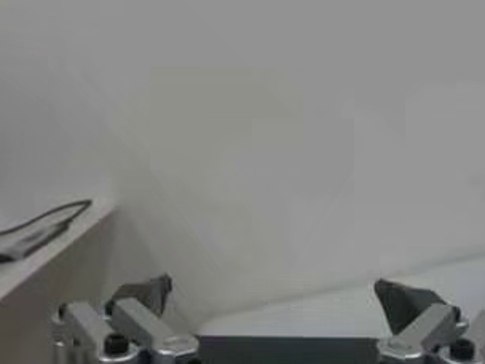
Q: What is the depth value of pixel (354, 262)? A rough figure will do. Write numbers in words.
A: seventy-two centimetres
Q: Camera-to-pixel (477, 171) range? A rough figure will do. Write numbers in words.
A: sixty-seven centimetres
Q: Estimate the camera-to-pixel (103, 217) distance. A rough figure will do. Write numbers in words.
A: seventy-six centimetres
